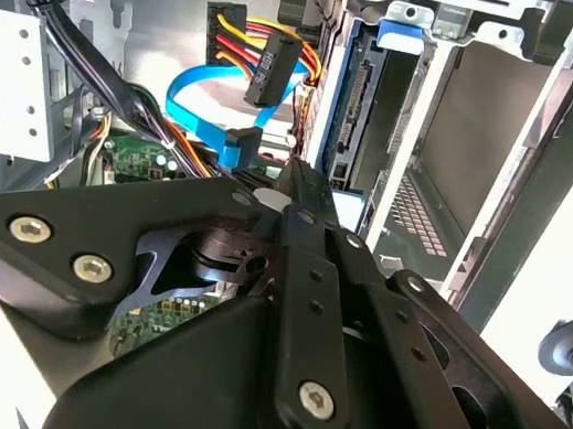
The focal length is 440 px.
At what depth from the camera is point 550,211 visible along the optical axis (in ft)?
0.606

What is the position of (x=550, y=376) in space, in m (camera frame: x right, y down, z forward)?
(0.297, 0.183, 0.497)

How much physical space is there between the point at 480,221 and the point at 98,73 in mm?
191

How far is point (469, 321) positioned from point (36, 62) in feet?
0.738

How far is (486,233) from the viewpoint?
19.8 cm

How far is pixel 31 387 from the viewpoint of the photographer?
66 millimetres

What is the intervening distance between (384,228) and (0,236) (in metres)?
0.217

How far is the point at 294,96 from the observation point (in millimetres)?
303

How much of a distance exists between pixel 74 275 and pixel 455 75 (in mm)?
301

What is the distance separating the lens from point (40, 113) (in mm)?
178

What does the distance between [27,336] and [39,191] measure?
1.16 inches

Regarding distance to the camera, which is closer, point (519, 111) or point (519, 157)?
point (519, 157)

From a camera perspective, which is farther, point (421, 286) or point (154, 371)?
point (421, 286)

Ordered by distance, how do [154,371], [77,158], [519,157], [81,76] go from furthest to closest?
[77,158], [81,76], [519,157], [154,371]

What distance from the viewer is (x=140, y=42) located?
31.9 centimetres

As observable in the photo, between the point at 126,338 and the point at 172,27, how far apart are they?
1.019 feet

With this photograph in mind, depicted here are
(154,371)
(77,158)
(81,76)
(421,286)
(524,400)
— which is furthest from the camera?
(77,158)

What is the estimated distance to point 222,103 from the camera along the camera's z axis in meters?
0.342

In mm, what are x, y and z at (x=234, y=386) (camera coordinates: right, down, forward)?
(-8, 28, 70)

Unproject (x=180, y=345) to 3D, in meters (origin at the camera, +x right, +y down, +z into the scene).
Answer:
(-0.018, 0.022, 0.072)

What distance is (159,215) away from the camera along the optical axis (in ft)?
0.315

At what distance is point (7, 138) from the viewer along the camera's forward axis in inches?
7.25
